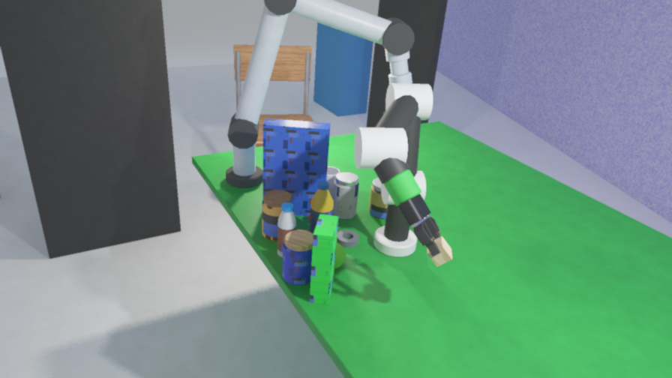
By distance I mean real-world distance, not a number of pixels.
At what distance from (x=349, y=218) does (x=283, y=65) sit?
149.2 cm

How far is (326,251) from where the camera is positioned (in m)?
1.119

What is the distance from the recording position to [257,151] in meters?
1.960

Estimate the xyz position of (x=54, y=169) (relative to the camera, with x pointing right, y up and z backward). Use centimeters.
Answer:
(-120.0, 8.5, -214.8)

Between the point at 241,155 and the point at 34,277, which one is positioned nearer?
the point at 241,155

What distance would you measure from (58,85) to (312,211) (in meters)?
1.319

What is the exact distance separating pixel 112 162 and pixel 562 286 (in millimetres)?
1885

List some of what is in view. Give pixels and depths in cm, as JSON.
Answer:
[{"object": "jar", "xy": [298, 257], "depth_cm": 119.9}, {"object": "bottle", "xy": [285, 225], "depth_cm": 129.8}, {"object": "cube", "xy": [443, 253], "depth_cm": 105.6}]

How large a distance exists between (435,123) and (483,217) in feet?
2.880

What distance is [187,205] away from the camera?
282.9cm

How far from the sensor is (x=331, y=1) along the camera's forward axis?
148.1 centimetres

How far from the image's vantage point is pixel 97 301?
2.083 metres

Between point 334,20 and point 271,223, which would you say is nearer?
point 271,223

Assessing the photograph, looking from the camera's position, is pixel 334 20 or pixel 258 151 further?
pixel 258 151

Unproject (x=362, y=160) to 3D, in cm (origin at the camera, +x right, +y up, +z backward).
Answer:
(5.6, 6.1, -106.2)

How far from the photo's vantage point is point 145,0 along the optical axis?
6.702 feet

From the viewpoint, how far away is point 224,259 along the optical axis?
2396 millimetres

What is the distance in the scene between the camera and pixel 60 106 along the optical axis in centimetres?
205.4
